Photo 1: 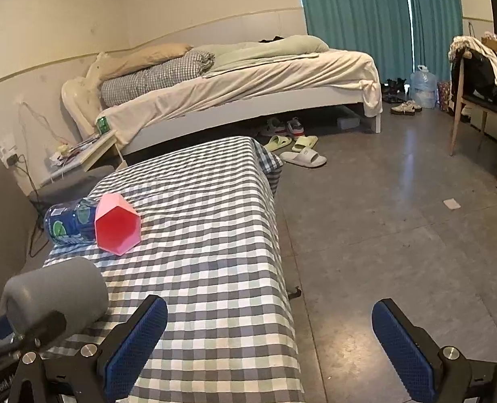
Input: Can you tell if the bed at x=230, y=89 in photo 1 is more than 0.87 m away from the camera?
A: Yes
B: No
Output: A
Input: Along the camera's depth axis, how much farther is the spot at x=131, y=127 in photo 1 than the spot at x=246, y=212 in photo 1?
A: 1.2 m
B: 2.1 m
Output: A
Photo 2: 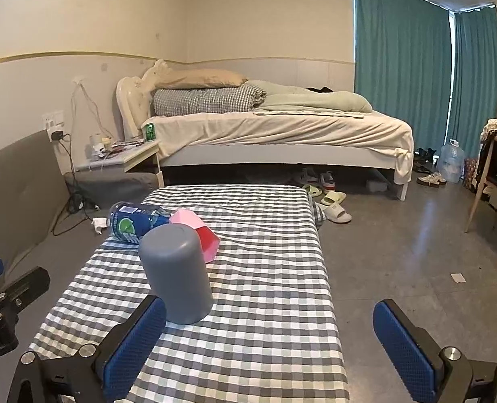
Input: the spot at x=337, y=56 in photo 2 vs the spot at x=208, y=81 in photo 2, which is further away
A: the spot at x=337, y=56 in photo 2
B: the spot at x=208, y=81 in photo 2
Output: A
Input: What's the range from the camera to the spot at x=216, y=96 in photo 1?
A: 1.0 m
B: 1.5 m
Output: B
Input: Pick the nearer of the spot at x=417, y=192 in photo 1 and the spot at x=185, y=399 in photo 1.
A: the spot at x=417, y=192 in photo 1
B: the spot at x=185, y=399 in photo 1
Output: B
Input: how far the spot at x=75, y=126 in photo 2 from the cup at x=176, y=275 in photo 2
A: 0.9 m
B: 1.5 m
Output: B
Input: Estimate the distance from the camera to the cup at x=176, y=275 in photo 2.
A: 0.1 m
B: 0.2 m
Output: B
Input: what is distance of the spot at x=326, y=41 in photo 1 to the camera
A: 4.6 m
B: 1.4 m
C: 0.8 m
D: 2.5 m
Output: D
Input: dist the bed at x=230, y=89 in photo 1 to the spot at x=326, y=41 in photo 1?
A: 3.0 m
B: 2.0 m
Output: B
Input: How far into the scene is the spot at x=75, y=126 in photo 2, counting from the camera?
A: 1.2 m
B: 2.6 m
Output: A
